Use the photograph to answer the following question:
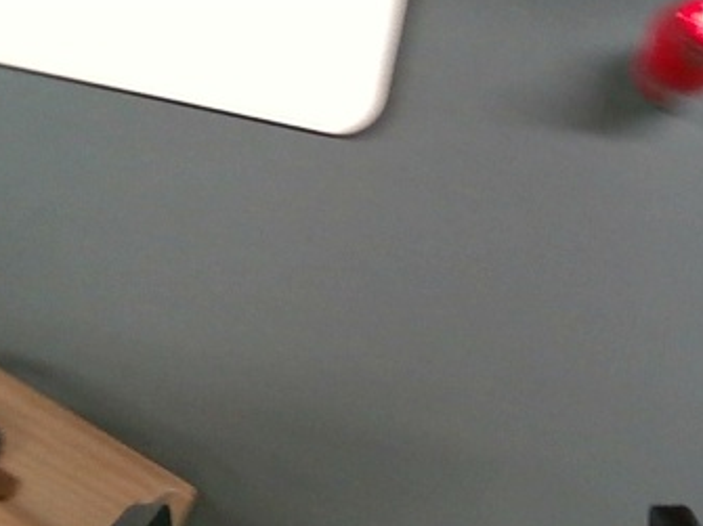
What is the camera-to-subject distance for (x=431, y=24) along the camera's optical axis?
573 millimetres

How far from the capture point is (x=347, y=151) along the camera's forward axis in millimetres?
596

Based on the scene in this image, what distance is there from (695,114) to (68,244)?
1.571 feet

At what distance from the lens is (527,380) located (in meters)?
0.579

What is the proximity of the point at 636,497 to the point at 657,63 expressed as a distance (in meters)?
0.312

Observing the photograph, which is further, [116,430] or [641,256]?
[116,430]

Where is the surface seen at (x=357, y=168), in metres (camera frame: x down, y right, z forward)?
(-0.069, 0.006, 0.595)

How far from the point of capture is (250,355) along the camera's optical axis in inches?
24.72

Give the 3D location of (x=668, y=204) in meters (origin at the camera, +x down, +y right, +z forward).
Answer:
(-0.041, 0.222, 0.544)

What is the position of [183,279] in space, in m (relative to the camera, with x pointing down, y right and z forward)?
(0.012, -0.125, 0.635)

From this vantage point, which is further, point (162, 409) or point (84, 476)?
point (162, 409)

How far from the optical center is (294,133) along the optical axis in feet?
1.983

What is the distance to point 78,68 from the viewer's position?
2.098 feet

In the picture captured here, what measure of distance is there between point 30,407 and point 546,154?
429mm

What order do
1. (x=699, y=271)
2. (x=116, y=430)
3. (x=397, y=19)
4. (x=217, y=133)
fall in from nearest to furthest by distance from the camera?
1. (x=699, y=271)
2. (x=397, y=19)
3. (x=217, y=133)
4. (x=116, y=430)

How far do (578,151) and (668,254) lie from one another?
0.096 metres

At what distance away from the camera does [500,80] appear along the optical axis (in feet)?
1.852

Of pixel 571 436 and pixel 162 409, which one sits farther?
pixel 162 409

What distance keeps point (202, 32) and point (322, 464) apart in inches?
13.23

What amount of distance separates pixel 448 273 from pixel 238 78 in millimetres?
212

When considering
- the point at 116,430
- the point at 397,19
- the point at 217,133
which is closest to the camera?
the point at 397,19

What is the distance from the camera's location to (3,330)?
0.675 metres

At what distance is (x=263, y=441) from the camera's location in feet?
2.073
